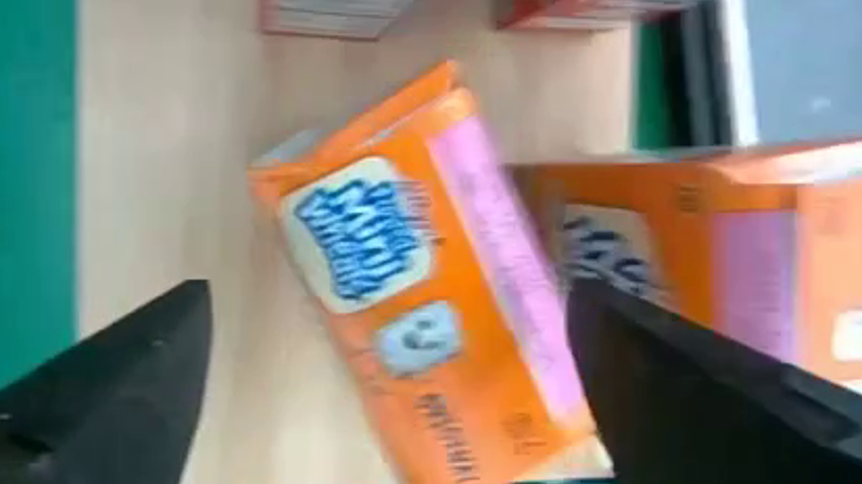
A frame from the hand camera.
With respect to the gripper tips, the lateral displacement of the tilted orange cereal box at 422,299 is 0.3 cm right.
Measured along the approach axis, the fingertips are short of the tilted orange cereal box at 422,299 by 0.8 cm.
